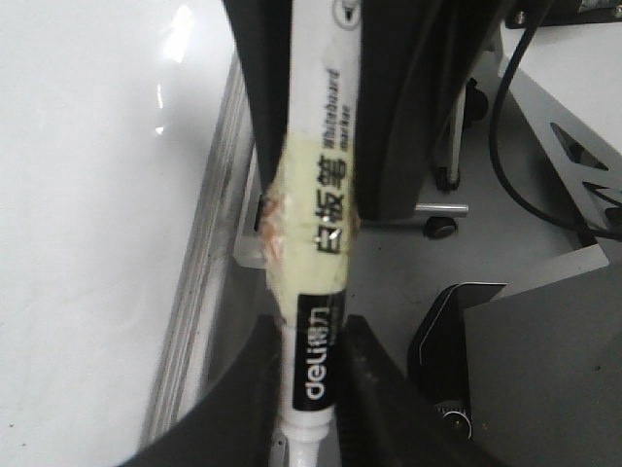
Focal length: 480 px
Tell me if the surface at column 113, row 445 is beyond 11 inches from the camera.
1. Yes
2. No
2

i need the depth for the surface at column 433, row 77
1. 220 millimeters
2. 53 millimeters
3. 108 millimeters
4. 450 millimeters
3

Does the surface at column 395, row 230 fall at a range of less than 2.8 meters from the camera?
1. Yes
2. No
1

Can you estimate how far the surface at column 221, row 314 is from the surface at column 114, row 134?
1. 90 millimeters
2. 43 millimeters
1

